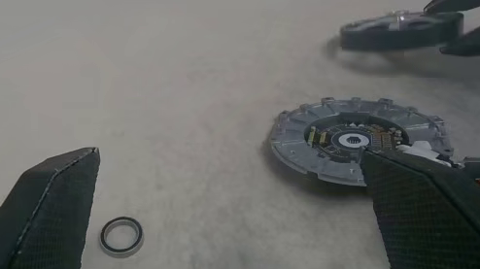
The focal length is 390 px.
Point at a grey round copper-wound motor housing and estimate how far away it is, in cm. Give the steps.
Location: (319, 139)
Edges: (270, 141), (449, 141)
Size in the image = 449 - 270 = 179 px
Actual size: about 8.3 cm
Depth = focal length * actual size / size in the image = 390 * 8.3 / 179 = 18.1 cm
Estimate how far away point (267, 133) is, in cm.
21.4
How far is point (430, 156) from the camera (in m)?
0.165
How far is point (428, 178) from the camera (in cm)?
7.3
